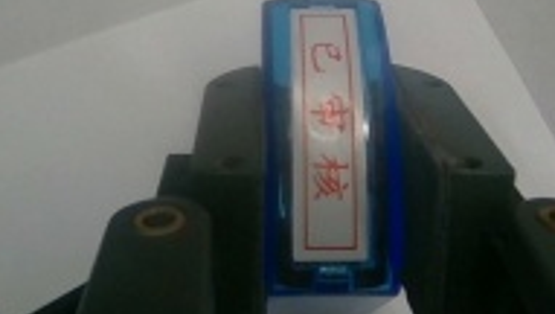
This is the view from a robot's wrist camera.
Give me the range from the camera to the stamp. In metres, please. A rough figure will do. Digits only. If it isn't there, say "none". 0.09
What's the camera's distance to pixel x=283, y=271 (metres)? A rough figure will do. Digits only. 0.09
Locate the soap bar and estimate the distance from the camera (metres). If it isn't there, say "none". none
